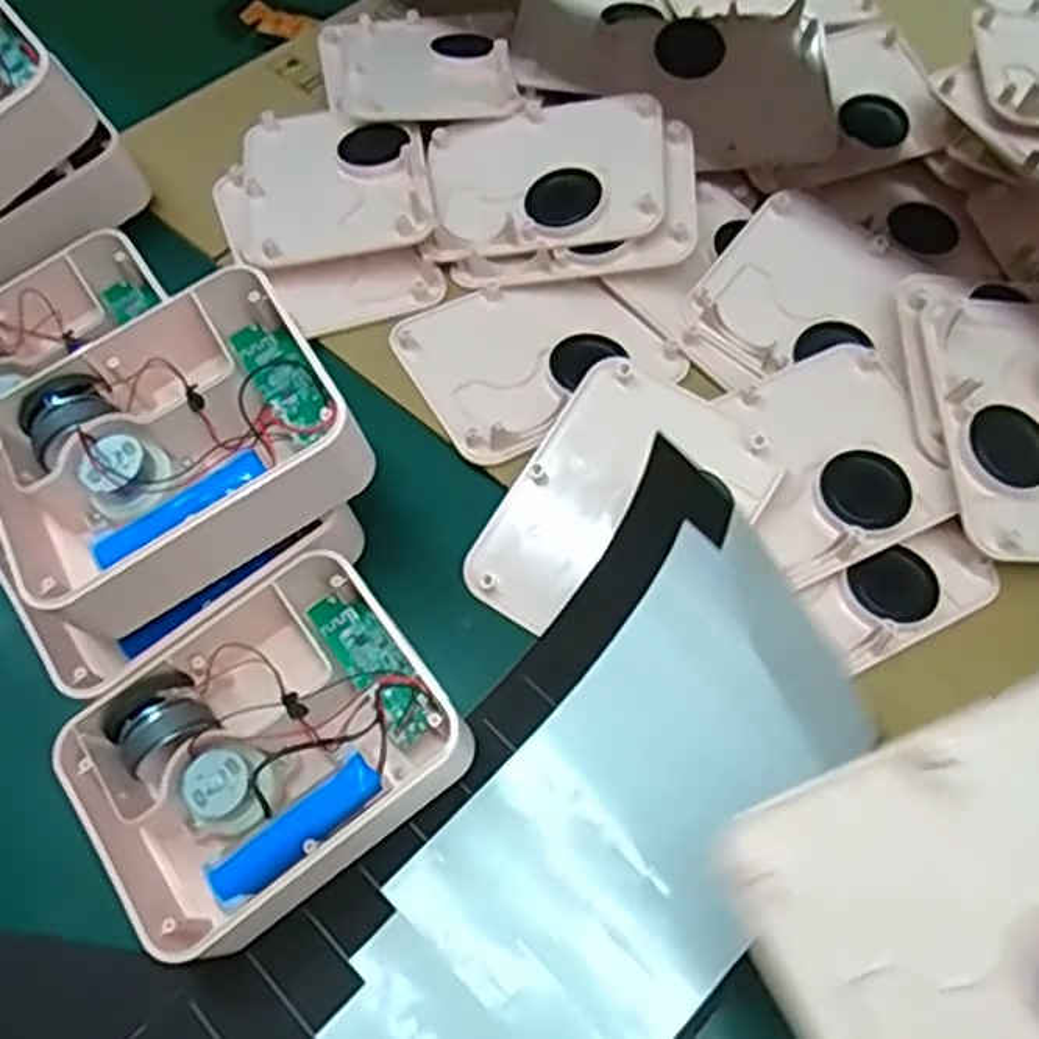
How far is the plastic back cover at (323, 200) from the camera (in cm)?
50.8
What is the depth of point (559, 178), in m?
0.489
